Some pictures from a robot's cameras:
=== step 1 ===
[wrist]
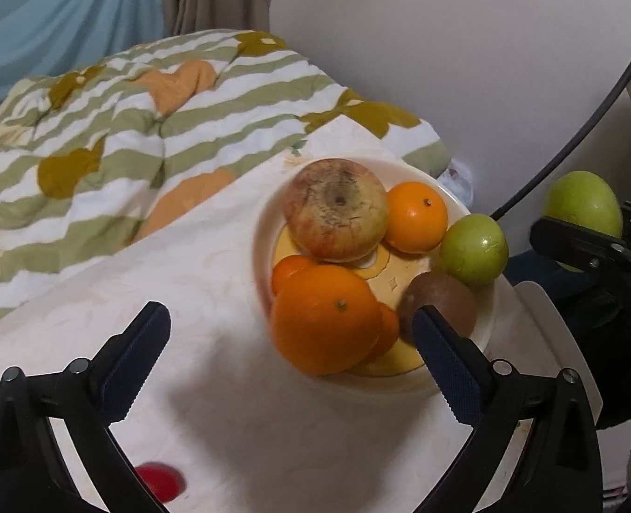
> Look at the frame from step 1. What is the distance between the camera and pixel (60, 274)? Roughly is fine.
30 centimeters
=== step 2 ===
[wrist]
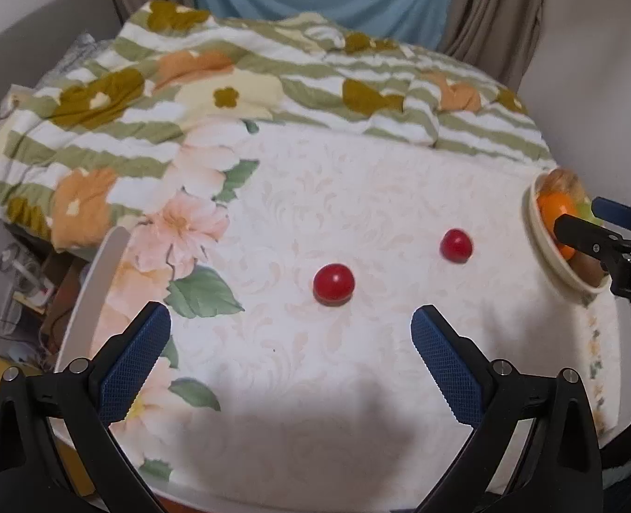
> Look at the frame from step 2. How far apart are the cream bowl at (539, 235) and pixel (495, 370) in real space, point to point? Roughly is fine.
31 centimeters
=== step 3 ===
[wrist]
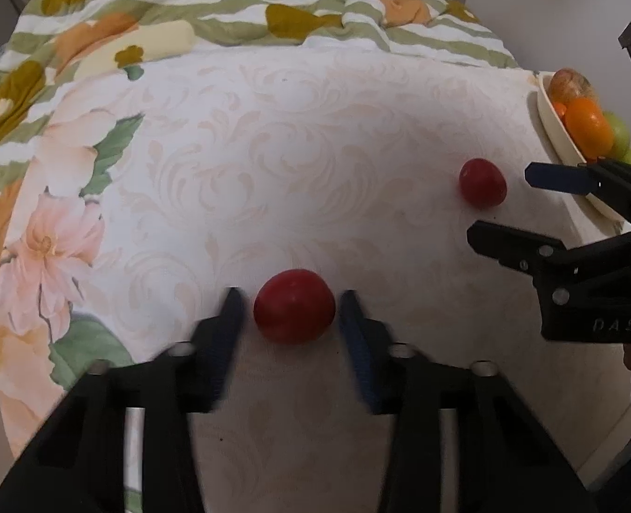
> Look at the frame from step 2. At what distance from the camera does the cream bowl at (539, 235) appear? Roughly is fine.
27 centimeters
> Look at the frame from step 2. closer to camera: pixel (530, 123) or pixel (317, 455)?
pixel (317, 455)
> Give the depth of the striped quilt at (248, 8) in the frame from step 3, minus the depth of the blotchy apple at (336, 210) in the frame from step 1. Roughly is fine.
27 centimeters
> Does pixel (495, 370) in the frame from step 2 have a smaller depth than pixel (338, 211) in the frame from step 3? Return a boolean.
true
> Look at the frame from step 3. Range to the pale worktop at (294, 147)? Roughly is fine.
16 centimeters
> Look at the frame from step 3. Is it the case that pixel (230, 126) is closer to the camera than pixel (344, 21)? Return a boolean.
true
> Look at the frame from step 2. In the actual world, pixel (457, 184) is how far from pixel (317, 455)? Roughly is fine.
33 centimeters
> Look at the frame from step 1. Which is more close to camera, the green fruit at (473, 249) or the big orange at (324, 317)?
the big orange
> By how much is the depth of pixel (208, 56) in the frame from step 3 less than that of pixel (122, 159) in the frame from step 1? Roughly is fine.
20 centimeters
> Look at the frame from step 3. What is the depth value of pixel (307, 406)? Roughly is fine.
12 centimeters
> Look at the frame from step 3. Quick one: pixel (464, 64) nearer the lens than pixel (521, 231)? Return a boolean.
false
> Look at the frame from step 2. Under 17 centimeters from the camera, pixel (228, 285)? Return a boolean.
false
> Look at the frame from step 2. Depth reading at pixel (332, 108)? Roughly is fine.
65 centimeters
